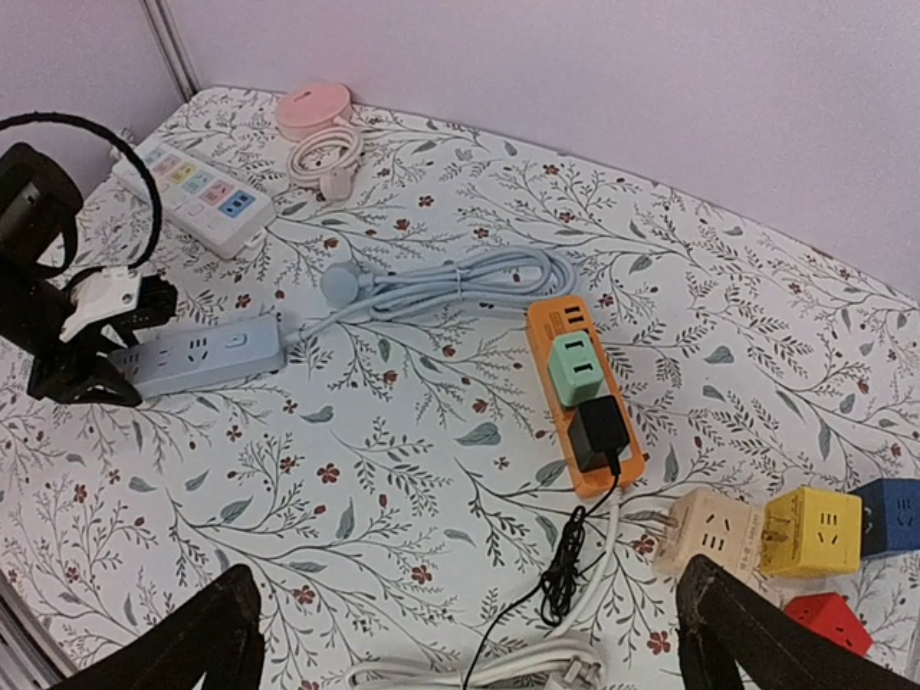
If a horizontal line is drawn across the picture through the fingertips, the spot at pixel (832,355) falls above it.
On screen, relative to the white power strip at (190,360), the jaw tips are lower.
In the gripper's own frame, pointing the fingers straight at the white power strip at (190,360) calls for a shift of 23.1 centimetres left and 8.4 centimetres down.
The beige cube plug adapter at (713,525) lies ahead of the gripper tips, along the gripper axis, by 13.6 centimetres.
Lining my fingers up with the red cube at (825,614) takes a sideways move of 24.7 centimetres right.
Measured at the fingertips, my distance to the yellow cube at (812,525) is 30.7 centimetres.
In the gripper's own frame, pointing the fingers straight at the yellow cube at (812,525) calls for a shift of 24.4 centimetres right and 14.0 centimetres down.
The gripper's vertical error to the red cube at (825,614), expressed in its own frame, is 17.9 centimetres down.
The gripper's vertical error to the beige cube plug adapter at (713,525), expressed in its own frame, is 13.5 centimetres down.
